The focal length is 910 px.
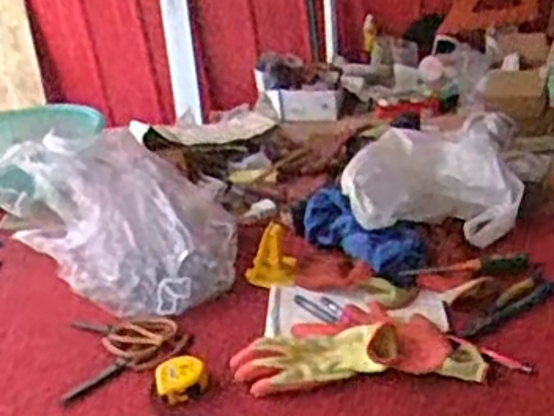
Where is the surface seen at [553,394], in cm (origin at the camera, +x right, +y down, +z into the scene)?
(35.6, 24.0, 112.3)

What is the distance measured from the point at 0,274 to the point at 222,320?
460 millimetres

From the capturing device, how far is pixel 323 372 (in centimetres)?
121.5

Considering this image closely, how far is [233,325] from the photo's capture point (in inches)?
54.68

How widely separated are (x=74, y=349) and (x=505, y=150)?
0.786 meters

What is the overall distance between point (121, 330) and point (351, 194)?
1.360ft

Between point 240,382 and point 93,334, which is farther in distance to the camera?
point 93,334

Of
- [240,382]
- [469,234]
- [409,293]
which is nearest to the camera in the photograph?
[240,382]

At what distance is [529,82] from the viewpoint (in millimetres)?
1747

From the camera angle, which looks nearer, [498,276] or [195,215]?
[498,276]

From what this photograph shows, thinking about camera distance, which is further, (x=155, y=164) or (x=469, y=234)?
(x=155, y=164)

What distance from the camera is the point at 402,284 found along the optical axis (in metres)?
1.378

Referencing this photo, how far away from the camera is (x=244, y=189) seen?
177.3 cm

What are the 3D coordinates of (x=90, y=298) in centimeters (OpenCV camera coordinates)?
(-29.4, 14.6, 149.0)

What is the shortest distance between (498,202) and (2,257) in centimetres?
88.0

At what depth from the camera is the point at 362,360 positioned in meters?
1.197

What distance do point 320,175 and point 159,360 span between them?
24.21 inches

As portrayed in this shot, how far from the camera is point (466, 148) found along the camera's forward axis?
1.566 metres

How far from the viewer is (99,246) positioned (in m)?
1.472

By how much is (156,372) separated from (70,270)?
11.68 inches

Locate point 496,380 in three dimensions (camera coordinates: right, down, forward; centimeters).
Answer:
(29.0, 22.8, 116.2)

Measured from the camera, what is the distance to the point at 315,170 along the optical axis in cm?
179.8

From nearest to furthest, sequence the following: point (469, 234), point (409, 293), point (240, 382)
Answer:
1. point (240, 382)
2. point (409, 293)
3. point (469, 234)
